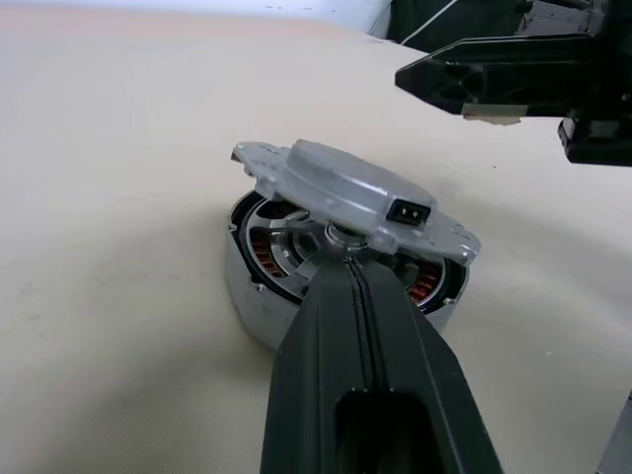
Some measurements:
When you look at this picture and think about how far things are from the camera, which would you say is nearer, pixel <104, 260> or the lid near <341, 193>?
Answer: lid near <341, 193>
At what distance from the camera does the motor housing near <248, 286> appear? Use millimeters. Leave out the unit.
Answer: 125
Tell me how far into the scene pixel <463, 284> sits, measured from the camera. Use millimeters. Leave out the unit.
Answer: 134
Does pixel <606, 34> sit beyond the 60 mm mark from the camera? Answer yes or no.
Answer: Yes.
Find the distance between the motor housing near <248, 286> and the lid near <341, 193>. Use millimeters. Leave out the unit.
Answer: 42
